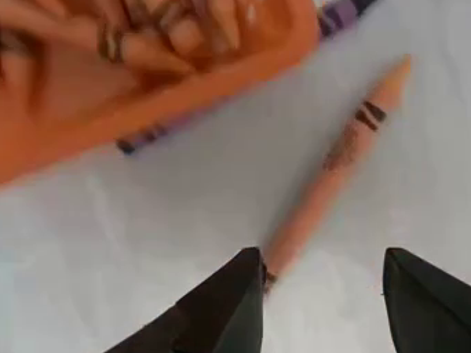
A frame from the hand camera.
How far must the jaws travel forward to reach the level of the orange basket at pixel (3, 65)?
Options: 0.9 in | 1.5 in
1.5 in

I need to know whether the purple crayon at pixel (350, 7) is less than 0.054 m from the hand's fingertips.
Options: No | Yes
No

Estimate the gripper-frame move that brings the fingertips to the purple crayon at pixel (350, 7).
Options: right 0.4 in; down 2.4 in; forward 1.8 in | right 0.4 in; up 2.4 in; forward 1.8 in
right 0.4 in; up 2.4 in; forward 1.8 in

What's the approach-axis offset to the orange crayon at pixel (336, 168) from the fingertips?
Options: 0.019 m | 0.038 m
0.038 m

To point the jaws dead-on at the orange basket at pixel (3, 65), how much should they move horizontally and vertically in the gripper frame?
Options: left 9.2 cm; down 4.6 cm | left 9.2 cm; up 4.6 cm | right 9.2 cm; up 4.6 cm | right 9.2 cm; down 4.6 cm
left 9.2 cm; up 4.6 cm

